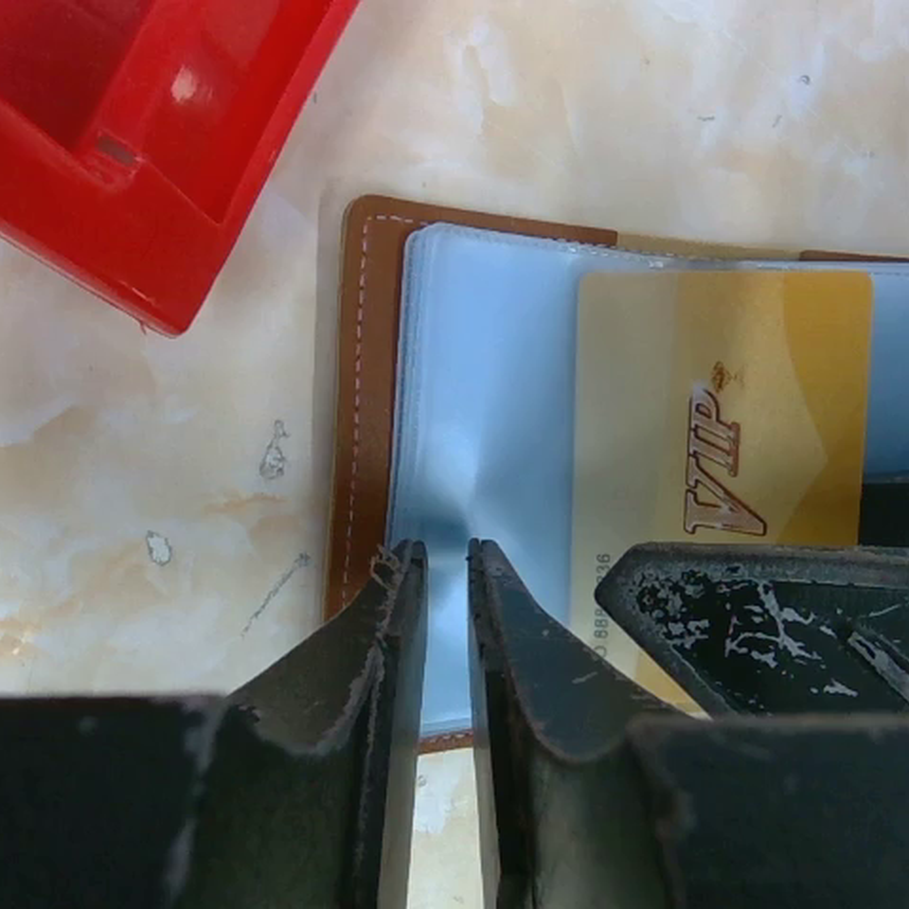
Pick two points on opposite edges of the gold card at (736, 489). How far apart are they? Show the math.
Real size ≈ 5.4 cm
Endpoints: (575, 485), (859, 493)
Apparent size = √((859 - 575)² + (493 - 485)²) = 284 px
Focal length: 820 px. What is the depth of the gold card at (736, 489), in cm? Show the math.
Distance = focal length × real size / apparent size = 820 × 5.4 / 284 = 15.6 cm
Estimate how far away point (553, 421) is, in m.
0.162
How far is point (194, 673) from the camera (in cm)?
14.4
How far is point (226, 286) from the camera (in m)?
0.138
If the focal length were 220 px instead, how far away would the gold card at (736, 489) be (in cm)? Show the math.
Distance = focal length × real size / apparent size = 220 × 5.4 / 284 = 4.2 cm
